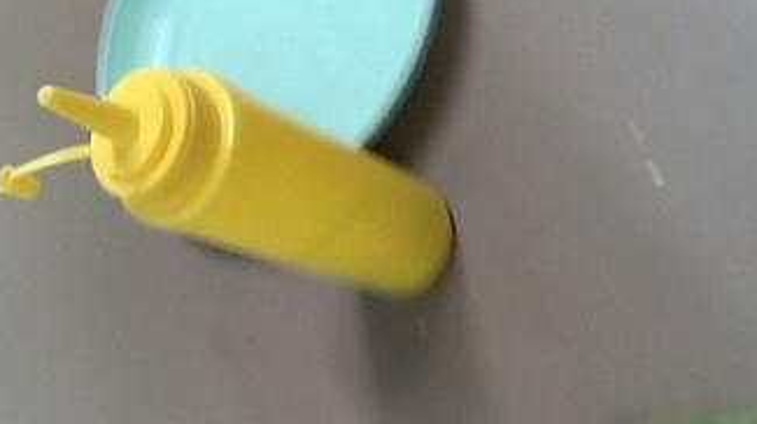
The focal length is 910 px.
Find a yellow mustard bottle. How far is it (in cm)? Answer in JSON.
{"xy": [206, 164], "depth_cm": 24.9}
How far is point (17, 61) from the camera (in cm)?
56.4
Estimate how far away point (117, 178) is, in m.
0.250
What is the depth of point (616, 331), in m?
0.308
